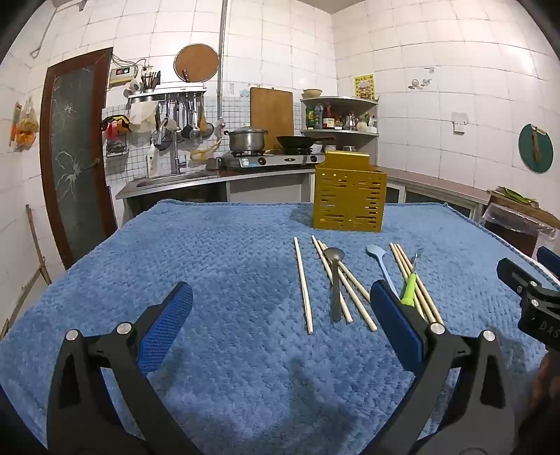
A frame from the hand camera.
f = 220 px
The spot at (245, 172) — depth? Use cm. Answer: ~121.9 cm
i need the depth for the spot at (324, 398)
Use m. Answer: ~0.127 m
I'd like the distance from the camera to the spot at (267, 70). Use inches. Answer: ~62.4 in
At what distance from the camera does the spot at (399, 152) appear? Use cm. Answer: ~166.1 cm
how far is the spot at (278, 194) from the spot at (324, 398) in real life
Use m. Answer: ~1.335 m
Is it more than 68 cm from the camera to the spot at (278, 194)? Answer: yes
